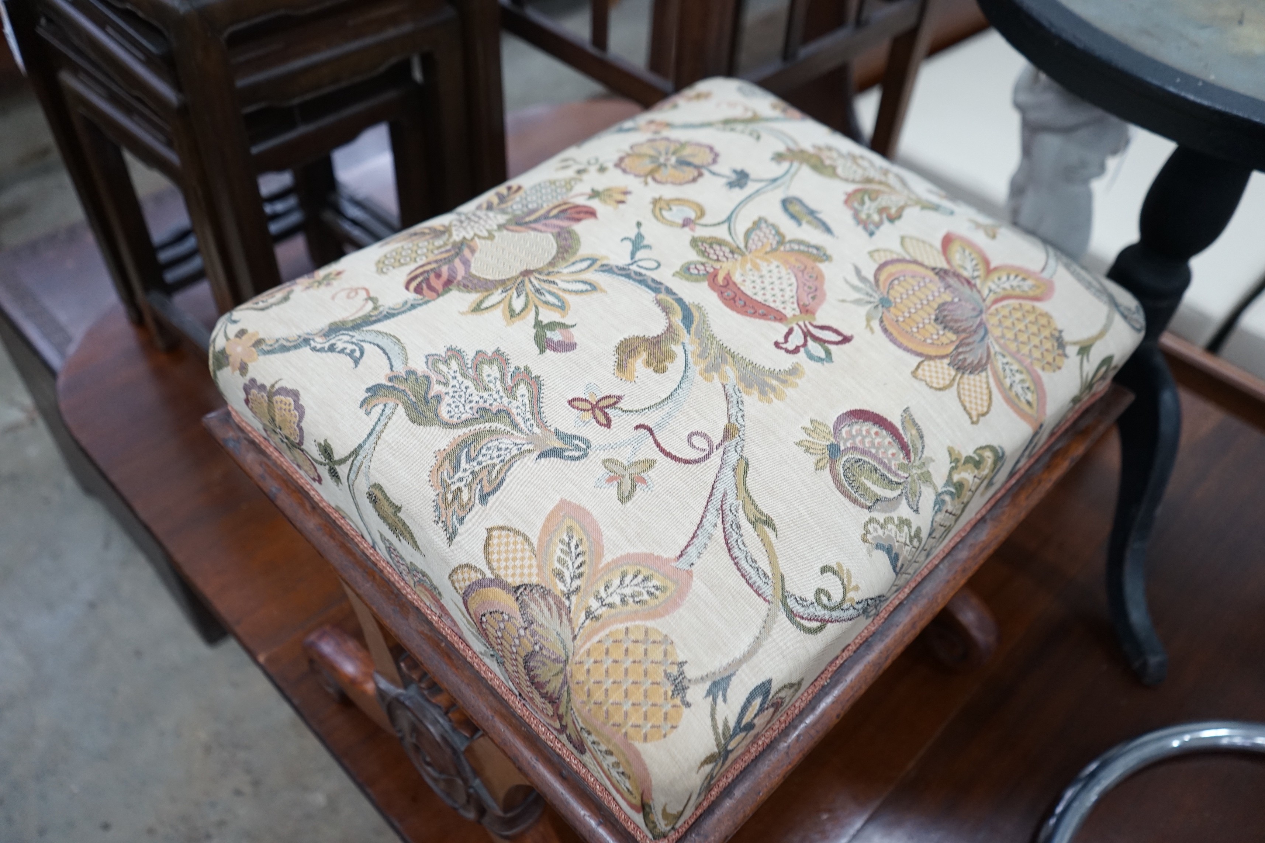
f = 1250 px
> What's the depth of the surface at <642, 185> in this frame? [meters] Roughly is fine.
1.2m from the camera.
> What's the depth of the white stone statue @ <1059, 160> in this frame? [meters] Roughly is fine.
1.4m from the camera.
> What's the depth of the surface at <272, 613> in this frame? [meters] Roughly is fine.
1.5m from the camera.
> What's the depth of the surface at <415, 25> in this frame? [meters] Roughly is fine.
1.5m from the camera.
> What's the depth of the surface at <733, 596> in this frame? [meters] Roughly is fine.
1.0m from the camera.
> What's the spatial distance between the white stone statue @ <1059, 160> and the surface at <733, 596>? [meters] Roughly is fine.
Just about 0.8m.
